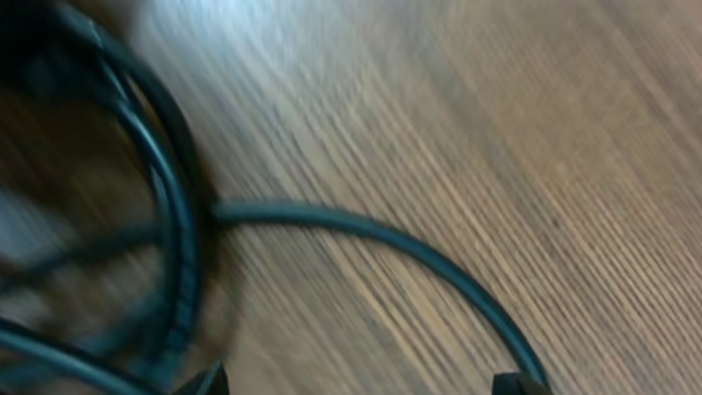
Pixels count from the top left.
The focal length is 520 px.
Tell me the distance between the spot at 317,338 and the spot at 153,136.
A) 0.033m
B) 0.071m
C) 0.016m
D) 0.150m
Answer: B)
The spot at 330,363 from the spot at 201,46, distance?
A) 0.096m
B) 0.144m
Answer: A)
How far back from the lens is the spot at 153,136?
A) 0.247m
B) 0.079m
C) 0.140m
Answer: C)
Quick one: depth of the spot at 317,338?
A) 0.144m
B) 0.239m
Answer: A)
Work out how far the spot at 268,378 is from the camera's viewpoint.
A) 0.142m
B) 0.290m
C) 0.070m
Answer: A)
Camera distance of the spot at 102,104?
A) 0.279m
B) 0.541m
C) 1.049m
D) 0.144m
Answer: D)
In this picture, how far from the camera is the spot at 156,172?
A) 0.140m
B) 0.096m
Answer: A)
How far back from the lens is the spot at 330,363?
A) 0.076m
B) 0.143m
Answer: B)
